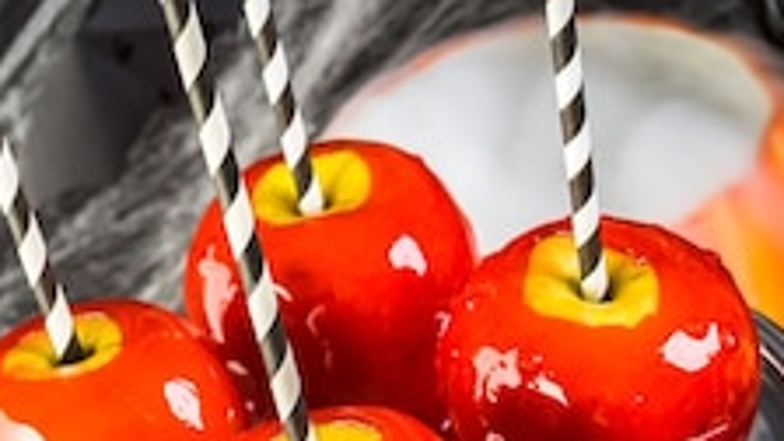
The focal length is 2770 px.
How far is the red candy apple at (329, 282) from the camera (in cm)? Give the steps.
Edges: (183, 271), (472, 271)
True size ≈ 8.7 cm
Size in pixels = 472 - 183 = 289 px
Depth = focal length × true size / size in pixels = 2770 × 8.7 / 289 = 83.4 cm
